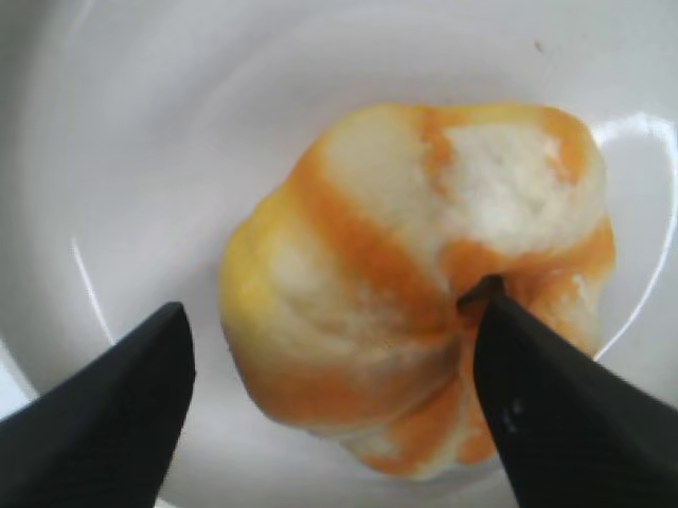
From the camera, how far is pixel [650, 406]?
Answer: 77 millimeters.
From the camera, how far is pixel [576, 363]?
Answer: 89 millimeters.
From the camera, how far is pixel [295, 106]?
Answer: 141 millimeters.
